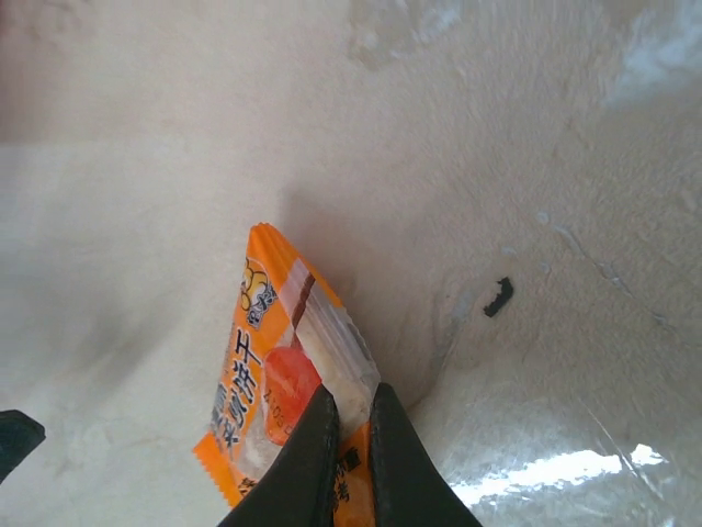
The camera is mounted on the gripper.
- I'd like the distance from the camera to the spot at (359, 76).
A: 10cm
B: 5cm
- A: 10cm
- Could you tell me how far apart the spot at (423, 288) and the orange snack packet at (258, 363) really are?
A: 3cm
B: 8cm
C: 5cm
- C: 5cm
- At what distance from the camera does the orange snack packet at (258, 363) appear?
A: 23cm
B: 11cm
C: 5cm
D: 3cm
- B: 11cm
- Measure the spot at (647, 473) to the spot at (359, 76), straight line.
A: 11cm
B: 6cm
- A: 11cm
